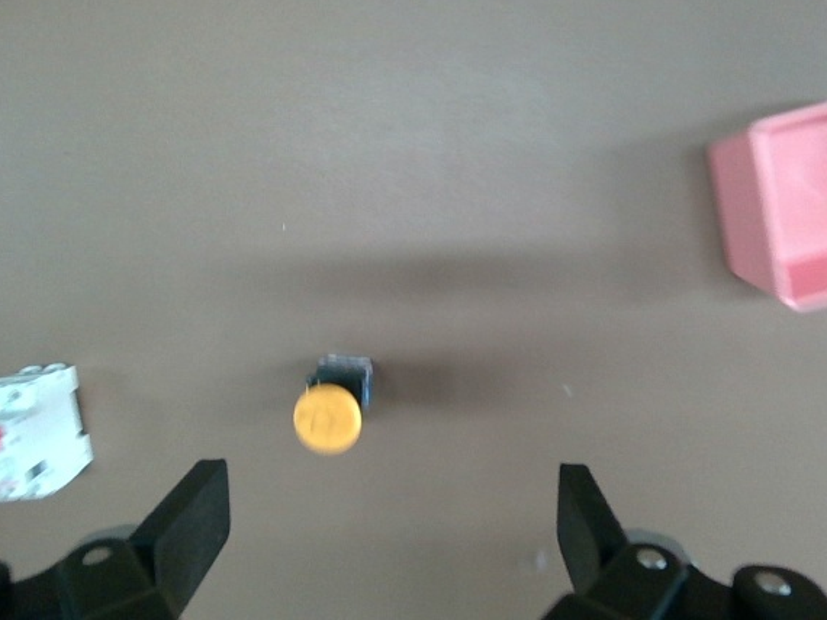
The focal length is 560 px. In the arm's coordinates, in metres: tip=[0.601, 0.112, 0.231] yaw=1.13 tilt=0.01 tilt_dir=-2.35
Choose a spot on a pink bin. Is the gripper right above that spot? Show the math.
Pink bin: pixel (804, 183)
Going straight down, the gripper lands at: (421, 322)
Offset right in the picture ≈ 0.262 m
Offset up in the picture ≈ 0.092 m
Picture right, in the arm's axes = (cos(yaw), sin(yaw)) = (cos(1.13), sin(1.13)) = (0.427, 0.904)
Picture up, in the arm's axes = (-sin(yaw), cos(yaw)) = (-0.904, 0.427)
Move = offset right · picture right + offset up · picture up = 0.262 · (0.427, 0.904) + 0.092 · (-0.904, 0.427) = (0.029, 0.276) m
Target = tip + move = (0.601, 0.112) + (0.029, 0.276) = (0.630, 0.388) m
Distance to move = √(0.029² + 0.276²) = 0.278 m
Lined up (within 0.02 m)? 0.278 ≥ 0.02, so no
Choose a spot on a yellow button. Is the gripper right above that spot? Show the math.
Yellow button: pixel (327, 415)
Going straight down, the gripper lands at: (421, 322)
Offset right in the picture ≈ -0.051 m
Offset up in the picture ≈ -0.036 m
Picture right, in the arm's axes = (cos(yaw), sin(yaw)) = (cos(1.13), sin(1.13)) = (0.427, 0.904)
Picture up, in the arm's axes = (-sin(yaw), cos(yaw)) = (-0.904, 0.427)
Move = offset right · picture right + offset up · picture up = -0.051 · (0.427, 0.904) + (-0.036) · (-0.904, 0.427) = (0.011, -0.061) m
Target = tip + move = (0.601, 0.112) + (0.011, -0.061) = (0.612, 0.051) m
Distance to move = √(0.011² + (-0.061)²) = 0.062 m
Lined up (within 0.02 m)? 0.062 ≥ 0.02, so no
